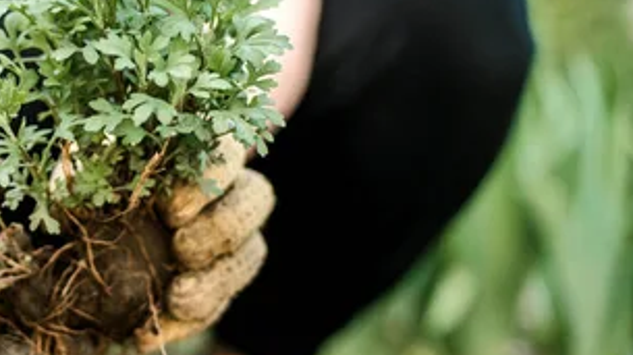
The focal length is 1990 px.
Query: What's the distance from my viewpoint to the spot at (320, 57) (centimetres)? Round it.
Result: 117 centimetres.
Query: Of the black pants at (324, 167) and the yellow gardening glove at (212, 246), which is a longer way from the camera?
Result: The black pants.
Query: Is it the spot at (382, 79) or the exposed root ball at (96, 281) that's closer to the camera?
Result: The exposed root ball at (96, 281).
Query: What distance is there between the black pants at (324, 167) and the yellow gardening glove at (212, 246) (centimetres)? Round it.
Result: 23 centimetres.
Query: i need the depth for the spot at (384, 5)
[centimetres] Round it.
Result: 117 centimetres.
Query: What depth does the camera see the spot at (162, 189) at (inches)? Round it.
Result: 38 inches.
